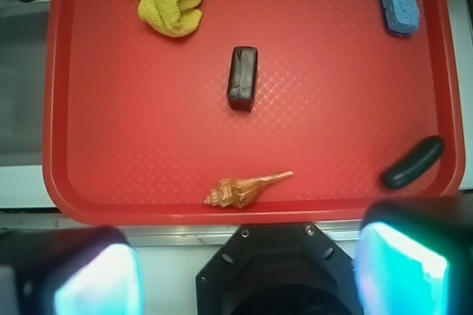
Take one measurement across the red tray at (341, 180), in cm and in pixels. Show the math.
Real span: about 40.1 cm
Edges: (46, 80), (454, 70)
Span in the image = sqrt((454 - 46)^2 + (80 - 70)^2) = 408 px
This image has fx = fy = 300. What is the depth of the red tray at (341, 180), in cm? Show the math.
Depth = focal length * real span / span in the image = 300 * 40.1 / 408 = 29.5 cm
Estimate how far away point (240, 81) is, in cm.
25.0
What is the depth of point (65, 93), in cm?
28.7
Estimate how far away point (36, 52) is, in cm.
29.4
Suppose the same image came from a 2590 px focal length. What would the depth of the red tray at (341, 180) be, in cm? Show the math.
Depth = focal length * real span / span in the image = 2590 * 40.1 / 408 = 254.6 cm
